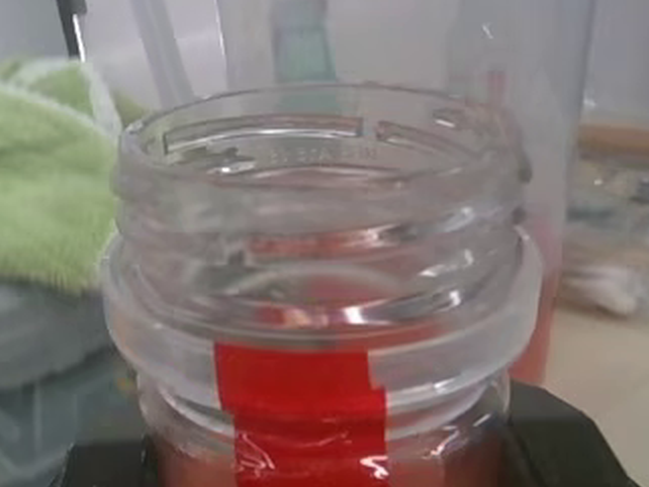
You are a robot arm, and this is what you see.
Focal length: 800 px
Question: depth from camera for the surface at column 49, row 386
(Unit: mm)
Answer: Looks like 312mm.

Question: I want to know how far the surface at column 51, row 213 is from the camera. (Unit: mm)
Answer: Somewhere near 299mm.

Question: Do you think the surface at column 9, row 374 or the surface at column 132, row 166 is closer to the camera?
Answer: Pretty sure it's the surface at column 132, row 166.

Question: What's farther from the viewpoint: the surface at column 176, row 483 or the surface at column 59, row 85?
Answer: The surface at column 59, row 85 is the farther one.

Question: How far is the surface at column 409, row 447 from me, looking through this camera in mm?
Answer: Estimated at 66mm.

